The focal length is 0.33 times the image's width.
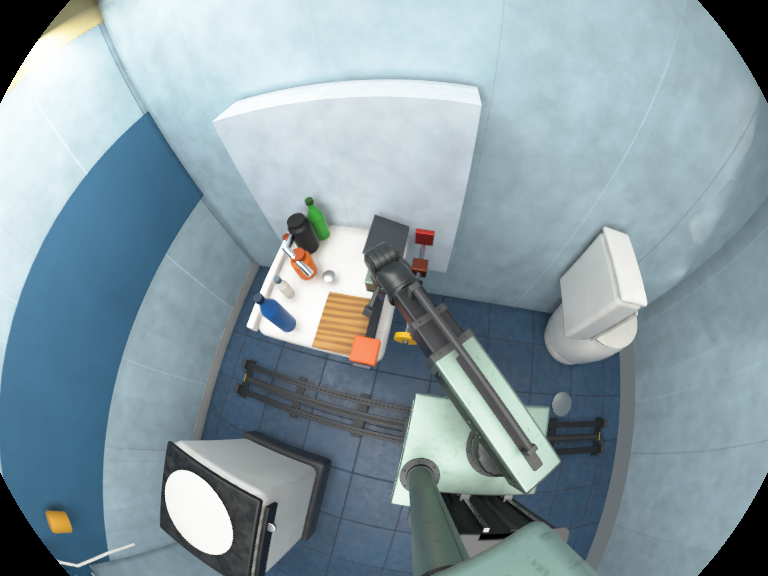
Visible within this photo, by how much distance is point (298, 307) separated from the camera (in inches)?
37.06

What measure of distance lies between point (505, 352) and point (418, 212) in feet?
4.061

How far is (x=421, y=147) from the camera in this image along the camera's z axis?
67.2 centimetres

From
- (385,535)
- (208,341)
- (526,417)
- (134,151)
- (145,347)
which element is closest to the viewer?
(526,417)

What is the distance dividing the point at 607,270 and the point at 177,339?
2393 millimetres

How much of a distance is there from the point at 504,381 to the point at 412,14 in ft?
3.019

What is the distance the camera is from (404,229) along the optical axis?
100.1cm

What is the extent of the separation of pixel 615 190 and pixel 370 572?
2.542 meters

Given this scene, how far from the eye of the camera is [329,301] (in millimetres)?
934

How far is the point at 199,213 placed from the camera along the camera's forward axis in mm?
1325

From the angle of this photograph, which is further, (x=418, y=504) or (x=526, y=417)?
(x=526, y=417)

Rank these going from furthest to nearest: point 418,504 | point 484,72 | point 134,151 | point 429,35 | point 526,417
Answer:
point 134,151
point 484,72
point 429,35
point 526,417
point 418,504

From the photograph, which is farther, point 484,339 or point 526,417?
point 484,339

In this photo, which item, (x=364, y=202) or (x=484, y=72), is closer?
(x=484, y=72)

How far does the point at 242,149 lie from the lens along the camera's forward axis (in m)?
0.771

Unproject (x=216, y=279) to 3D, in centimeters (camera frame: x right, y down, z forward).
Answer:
(-122.6, -6.2, 160.4)

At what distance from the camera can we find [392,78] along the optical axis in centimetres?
61.6

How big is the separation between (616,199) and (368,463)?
1.941 meters

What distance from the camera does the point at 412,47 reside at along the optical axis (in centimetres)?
50.7

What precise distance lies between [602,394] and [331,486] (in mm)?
2086

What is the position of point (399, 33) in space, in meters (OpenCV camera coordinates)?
(0.044, -0.721, 0.471)

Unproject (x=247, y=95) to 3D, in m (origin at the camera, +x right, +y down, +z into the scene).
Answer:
(-0.532, -0.751, 0.702)

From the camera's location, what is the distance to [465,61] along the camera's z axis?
20.11 inches
